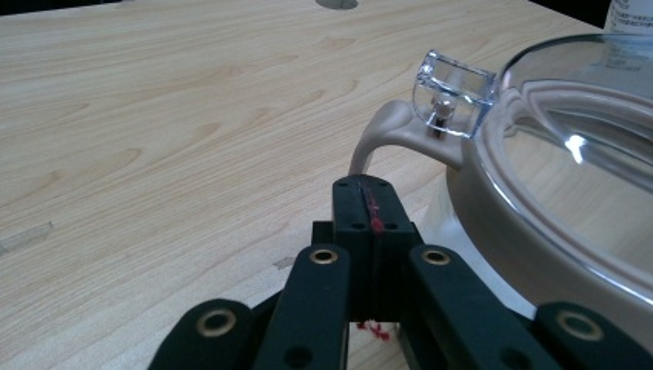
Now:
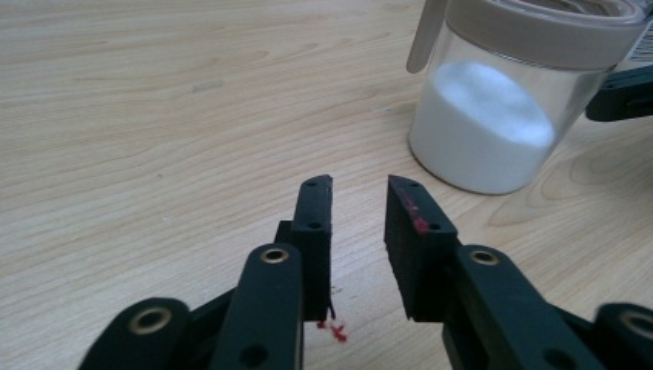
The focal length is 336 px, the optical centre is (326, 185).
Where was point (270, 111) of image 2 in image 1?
[113, 288]
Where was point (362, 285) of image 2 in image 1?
out of view
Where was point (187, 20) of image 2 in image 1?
[36, 96]
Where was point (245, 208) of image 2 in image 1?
out of view
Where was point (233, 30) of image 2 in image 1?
[102, 108]
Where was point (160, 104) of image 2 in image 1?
out of view
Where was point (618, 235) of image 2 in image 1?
out of view
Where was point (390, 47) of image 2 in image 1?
[322, 117]
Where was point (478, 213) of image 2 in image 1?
out of view
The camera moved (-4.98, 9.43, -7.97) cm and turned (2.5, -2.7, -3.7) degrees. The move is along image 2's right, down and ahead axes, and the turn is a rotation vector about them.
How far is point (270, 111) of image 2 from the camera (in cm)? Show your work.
Same point in image 1: (113, 288)
Lens distortion: small
Without the rotation = (113, 288) rotated by (-2.5, 2.7, 3.7) degrees = (125, 288)
Disparity in y = 288 - 111 = 177 px
Pixels from centre = 288 - 185 = 103 px
Depth = (focal length * move down - pixels from centre * move ahead) / disparity = (336 * 9.43 - 103 * (-7.97)) / 177 = (3168.48 - (-820.91)) / 177 = 3989.39 / 177 = 22.5 cm
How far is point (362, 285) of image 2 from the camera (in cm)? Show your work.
Same point in image 1: out of view, so can't triangulate
Estimated depth ≈ 14.2 cm
